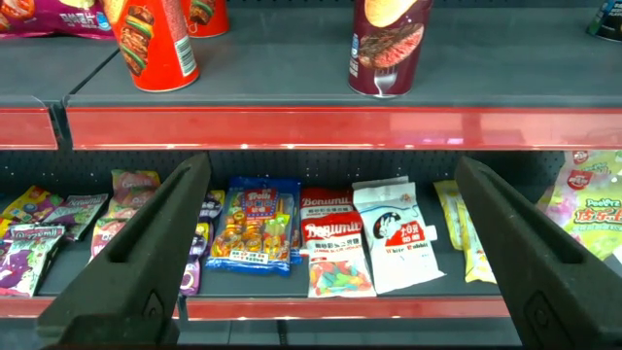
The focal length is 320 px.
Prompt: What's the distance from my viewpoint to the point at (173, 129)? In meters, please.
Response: 0.308 meters

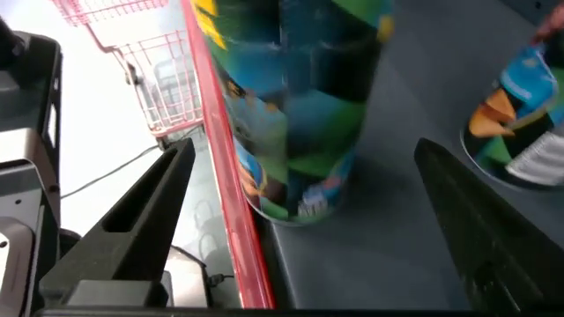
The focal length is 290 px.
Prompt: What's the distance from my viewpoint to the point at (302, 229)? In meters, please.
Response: 0.164 meters

